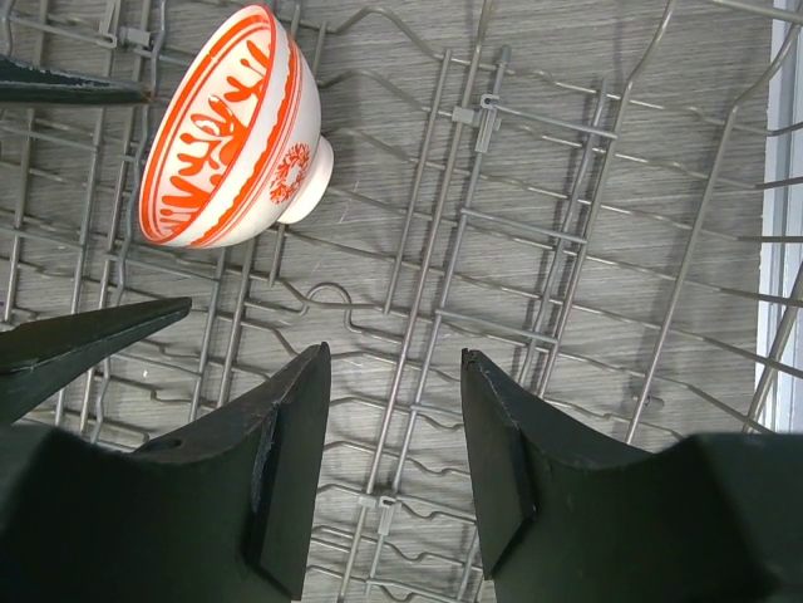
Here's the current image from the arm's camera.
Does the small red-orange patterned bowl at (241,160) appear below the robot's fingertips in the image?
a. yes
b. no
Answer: b
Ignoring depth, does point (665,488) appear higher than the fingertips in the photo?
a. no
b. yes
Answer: a
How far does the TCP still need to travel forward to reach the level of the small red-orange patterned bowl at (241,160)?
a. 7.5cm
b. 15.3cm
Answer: a
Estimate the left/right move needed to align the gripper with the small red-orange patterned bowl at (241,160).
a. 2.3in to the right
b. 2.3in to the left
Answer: b
